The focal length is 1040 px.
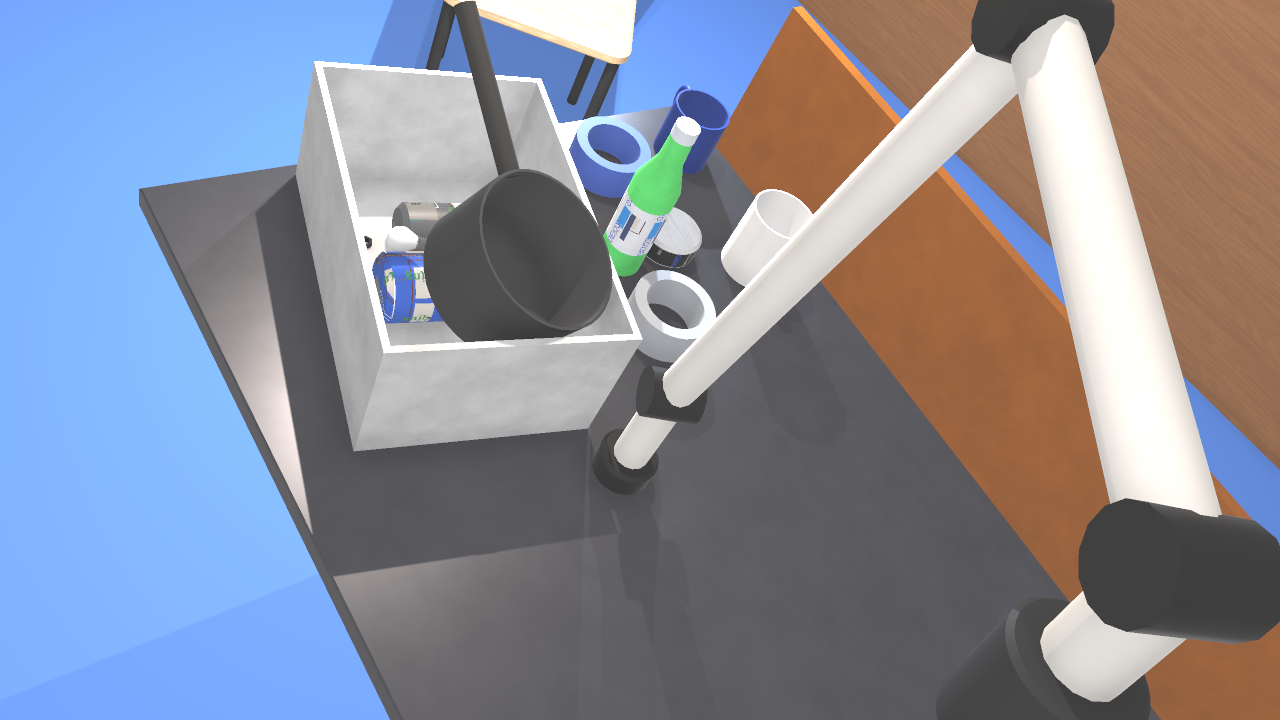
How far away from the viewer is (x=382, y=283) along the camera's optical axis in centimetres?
110.4

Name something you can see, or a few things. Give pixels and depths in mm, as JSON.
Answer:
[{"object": "bulb", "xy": [404, 239], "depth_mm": 1124}, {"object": "mug", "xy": [704, 115], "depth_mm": 1502}]

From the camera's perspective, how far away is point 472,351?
0.96 m

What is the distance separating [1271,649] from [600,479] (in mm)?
840

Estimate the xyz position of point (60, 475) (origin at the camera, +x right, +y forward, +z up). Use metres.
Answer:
(-0.998, 1.788, -0.199)

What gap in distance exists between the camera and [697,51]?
10.759ft

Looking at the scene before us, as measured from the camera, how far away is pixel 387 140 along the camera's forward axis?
1.22 m

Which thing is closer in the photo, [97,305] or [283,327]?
[283,327]

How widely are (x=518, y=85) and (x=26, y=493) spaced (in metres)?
1.18

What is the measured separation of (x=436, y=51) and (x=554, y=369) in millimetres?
1527

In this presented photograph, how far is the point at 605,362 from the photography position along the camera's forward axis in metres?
1.05

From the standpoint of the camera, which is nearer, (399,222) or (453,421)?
(453,421)

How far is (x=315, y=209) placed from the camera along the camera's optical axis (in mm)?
1135

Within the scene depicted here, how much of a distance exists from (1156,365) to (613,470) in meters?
0.71

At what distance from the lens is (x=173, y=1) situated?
2557 mm

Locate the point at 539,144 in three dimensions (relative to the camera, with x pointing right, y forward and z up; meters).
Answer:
(-0.118, 1.218, 0.253)

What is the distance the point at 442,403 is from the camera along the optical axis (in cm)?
101.7

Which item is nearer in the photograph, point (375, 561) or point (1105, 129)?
point (1105, 129)
